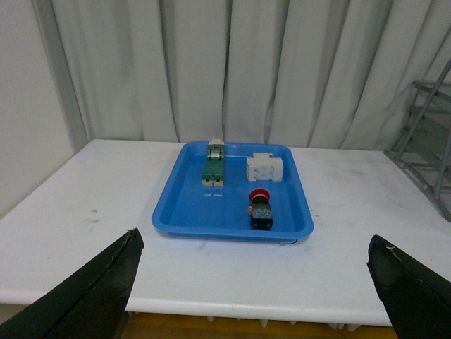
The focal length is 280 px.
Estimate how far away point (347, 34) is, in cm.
58.2
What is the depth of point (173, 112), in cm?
72.1
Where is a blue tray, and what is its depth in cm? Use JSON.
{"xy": [192, 208], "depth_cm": 52.8}
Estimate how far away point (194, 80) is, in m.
0.661
